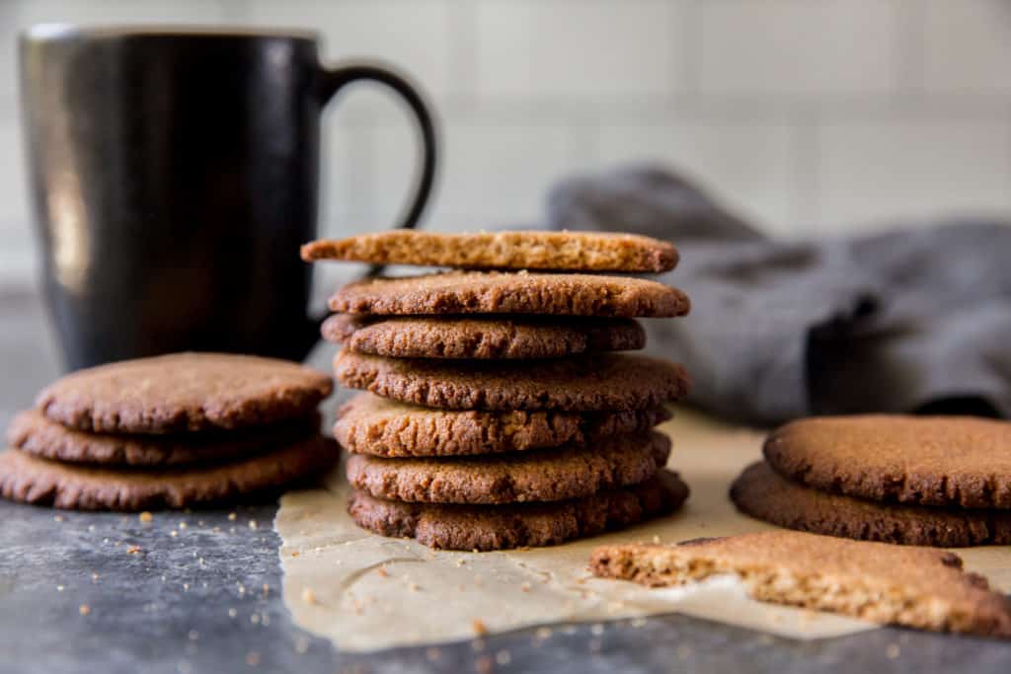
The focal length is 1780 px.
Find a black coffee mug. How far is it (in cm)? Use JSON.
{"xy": [181, 186], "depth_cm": 46.5}
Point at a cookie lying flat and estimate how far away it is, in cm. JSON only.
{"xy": [502, 251], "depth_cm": 40.4}
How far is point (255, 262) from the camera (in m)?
0.47
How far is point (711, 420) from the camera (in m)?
0.51
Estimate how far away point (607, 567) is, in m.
0.37
